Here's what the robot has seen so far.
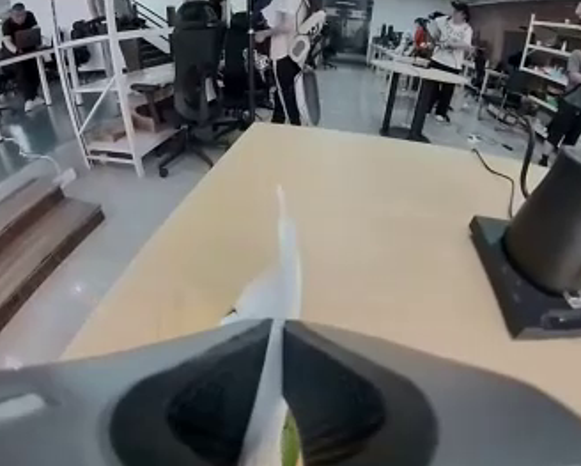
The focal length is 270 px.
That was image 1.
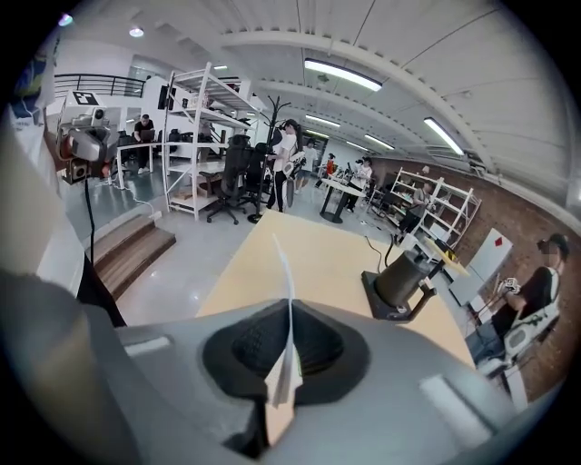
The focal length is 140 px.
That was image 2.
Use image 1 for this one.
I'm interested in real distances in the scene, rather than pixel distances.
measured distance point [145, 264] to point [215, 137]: 217cm
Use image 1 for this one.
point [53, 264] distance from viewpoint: 112cm
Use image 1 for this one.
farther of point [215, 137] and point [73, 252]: Point [215, 137]
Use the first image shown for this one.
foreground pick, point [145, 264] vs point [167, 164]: Point [145, 264]
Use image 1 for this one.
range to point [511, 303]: 26cm
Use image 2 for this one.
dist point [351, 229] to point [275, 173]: 193cm
